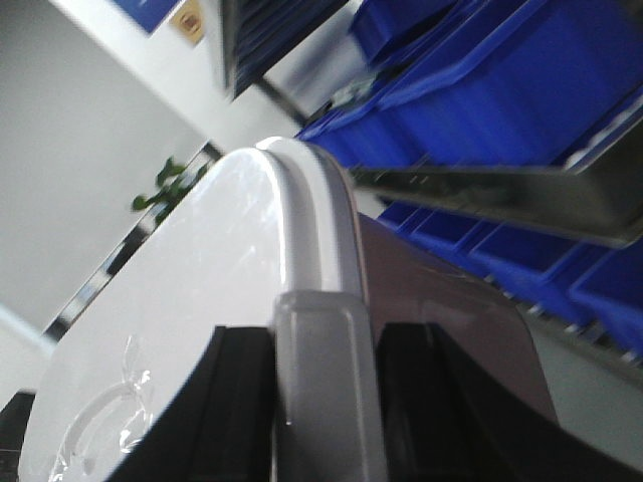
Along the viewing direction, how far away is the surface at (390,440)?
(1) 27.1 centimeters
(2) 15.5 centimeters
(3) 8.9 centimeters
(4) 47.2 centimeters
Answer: 3
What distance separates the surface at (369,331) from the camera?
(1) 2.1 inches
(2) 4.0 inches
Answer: 2
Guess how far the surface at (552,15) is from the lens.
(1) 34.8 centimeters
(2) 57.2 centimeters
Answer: 2
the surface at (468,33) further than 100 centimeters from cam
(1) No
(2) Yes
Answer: 1
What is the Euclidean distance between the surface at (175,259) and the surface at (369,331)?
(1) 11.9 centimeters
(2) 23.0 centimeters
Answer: 1
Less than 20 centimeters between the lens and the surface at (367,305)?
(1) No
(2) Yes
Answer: 2
